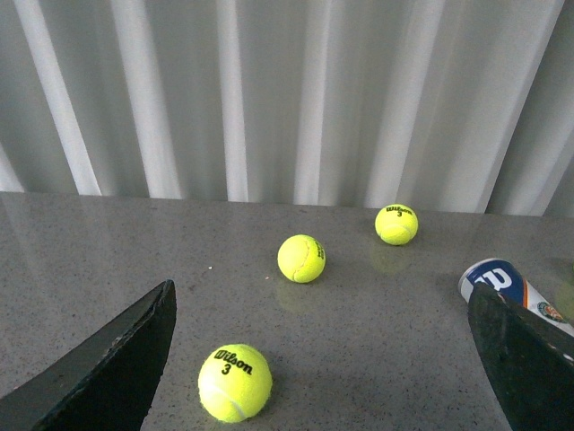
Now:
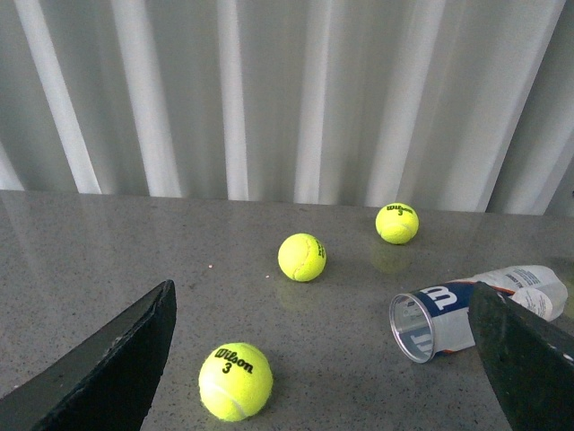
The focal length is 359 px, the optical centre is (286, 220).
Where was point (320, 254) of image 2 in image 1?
[320, 255]
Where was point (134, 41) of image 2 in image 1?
[133, 43]
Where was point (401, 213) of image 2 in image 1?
[400, 214]
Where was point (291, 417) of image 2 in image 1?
[290, 418]
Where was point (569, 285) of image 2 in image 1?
[569, 285]
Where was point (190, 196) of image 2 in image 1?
[190, 197]
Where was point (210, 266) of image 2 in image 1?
[210, 267]
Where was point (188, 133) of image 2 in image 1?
[188, 134]
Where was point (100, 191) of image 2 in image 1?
[99, 193]
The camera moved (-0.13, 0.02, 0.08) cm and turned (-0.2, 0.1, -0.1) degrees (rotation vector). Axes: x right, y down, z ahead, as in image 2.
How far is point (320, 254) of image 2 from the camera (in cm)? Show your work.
Same point in image 1: (320, 255)
Lens distortion: small
With the camera's turn undone = (320, 255) rotated by (0.2, -0.1, 0.1) degrees = (319, 254)
Shift in x = 319 - 320 = -1 px, too small to triangulate
Depth by eye: about 48.3 cm
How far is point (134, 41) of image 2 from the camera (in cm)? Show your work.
Same point in image 1: (133, 43)
Lens distortion: small
With the camera's turn undone = (133, 43) rotated by (0.2, -0.1, 0.1) degrees = (132, 41)
Shift in x = 132 - 134 = -2 px, too small to triangulate
Depth by eye: about 54.8 cm
